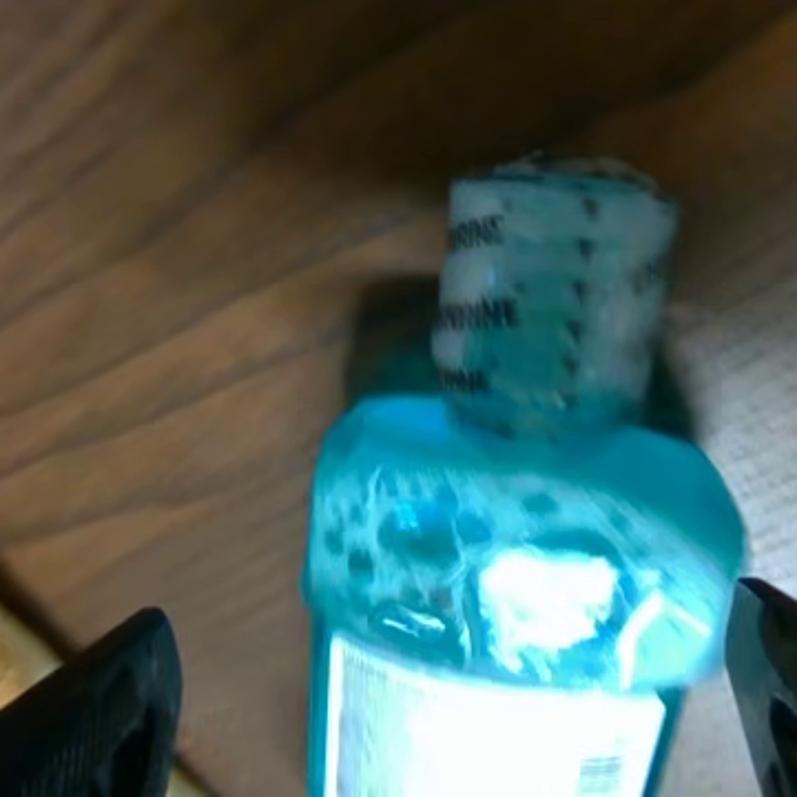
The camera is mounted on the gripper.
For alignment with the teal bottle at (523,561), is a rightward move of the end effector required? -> Yes
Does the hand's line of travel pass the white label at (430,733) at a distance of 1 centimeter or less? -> No
